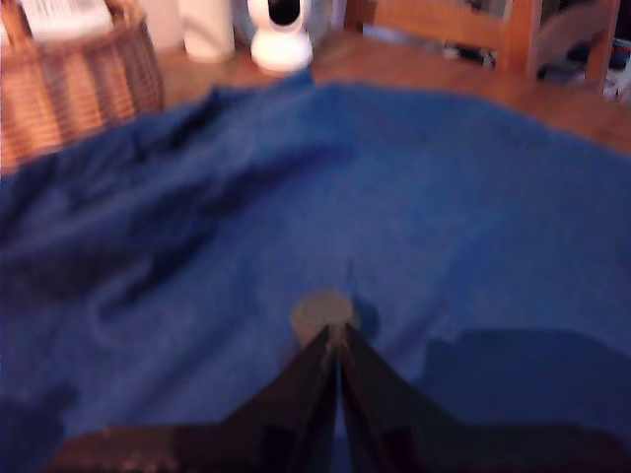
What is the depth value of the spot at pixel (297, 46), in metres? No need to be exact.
0.59
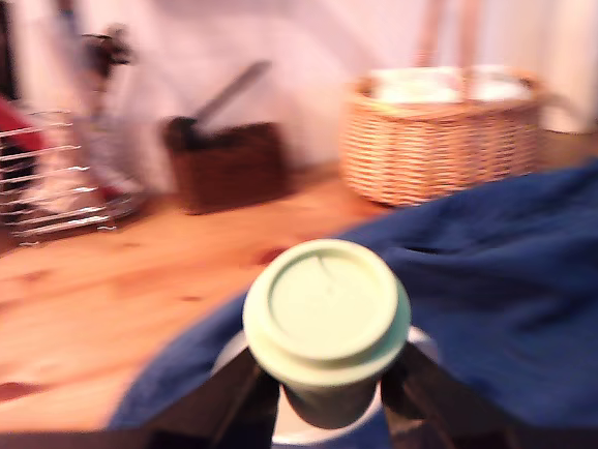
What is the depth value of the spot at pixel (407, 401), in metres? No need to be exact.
0.09
